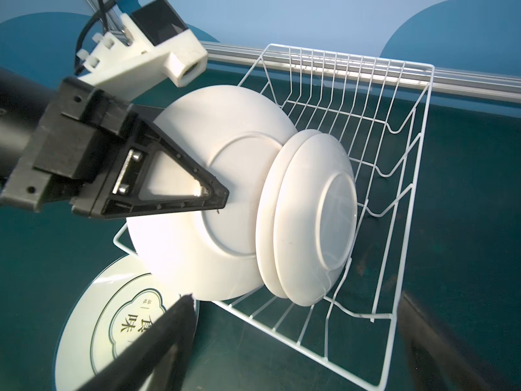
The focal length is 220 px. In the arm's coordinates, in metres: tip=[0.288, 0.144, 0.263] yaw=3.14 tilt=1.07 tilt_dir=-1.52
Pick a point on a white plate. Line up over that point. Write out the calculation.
White plate: pixel (214, 152)
Spot straight below the gripper: (308, 327)
Offset right in the image ≈ -0.063 m
Offset up in the image ≈ 0.106 m
Image right, in the arm's axes = (cos(yaw), sin(yaw)) = (cos(3.14), sin(3.14)) = (-1.000, 0.002)
Image up, in the arm's axes = (-sin(yaw), cos(yaw)) = (-0.002, -1.000)
Move = offset right × image right + offset up × image up = -0.063 × (-1.000, 0.002) + 0.106 × (-0.002, -1.000) = (0.063, -0.106) m
Goal = tip + move = (0.288, 0.144) + (0.063, -0.106) = (0.351, 0.038) m
Distance to move = √(0.063² + (-0.106)²) = 0.123 m
Already lined up (within 0.02 m)? 0.123 ≥ 0.02, so no
